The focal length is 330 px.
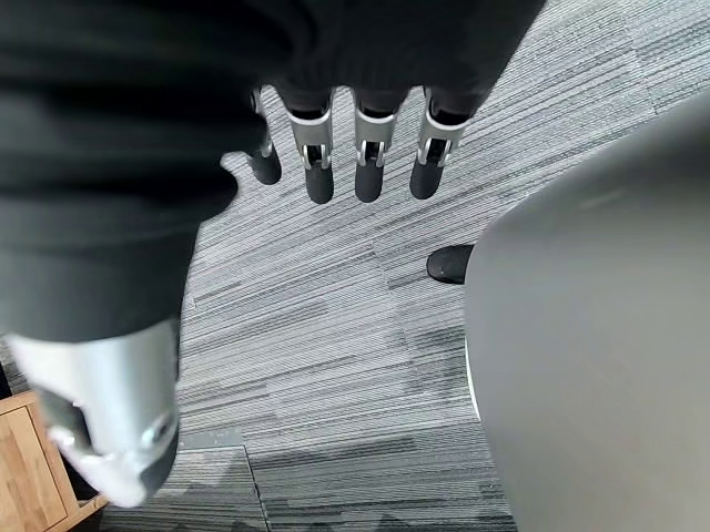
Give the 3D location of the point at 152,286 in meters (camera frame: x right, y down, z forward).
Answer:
(-0.034, 0.001, 0.059)

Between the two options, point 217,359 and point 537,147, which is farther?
point 217,359

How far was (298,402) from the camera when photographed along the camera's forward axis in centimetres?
68.9

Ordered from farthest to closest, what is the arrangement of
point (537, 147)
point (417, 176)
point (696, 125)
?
point (537, 147), point (417, 176), point (696, 125)

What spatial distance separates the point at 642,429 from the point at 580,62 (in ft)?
1.90

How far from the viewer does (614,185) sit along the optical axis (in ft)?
0.38

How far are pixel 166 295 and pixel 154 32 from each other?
0.04 metres

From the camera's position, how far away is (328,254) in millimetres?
634

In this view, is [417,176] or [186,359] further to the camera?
[186,359]

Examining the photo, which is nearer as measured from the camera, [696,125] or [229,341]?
[696,125]

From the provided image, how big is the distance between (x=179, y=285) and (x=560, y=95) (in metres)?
0.62

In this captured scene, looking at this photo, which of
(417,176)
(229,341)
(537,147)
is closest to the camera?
(417,176)

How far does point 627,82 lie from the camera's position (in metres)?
0.46

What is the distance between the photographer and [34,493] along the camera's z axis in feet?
2.56

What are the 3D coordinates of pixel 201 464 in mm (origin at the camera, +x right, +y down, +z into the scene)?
(-345, 445, 798)

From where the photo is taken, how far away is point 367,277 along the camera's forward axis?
2.014 ft

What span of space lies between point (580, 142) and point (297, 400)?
0.67 meters

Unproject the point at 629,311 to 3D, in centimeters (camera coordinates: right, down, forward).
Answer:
(9.0, 1.0, 10.6)

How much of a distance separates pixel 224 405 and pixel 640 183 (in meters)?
0.81

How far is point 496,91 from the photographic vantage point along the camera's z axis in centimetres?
51.7

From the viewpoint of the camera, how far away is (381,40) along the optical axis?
6.4cm

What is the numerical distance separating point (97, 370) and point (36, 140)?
0.04 metres

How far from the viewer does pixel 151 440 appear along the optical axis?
0.07 meters
